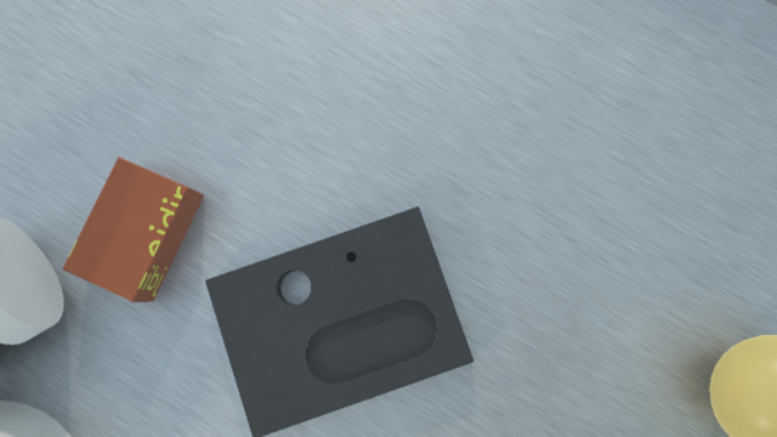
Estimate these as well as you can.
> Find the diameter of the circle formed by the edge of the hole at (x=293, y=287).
2 centimeters
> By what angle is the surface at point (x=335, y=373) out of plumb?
90°
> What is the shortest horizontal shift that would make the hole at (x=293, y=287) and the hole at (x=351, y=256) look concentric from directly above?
3 centimeters
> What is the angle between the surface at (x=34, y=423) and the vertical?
0°
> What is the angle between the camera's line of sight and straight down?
7°
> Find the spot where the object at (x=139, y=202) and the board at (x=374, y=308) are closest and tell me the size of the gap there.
2 centimeters
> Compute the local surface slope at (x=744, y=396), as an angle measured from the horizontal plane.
61°
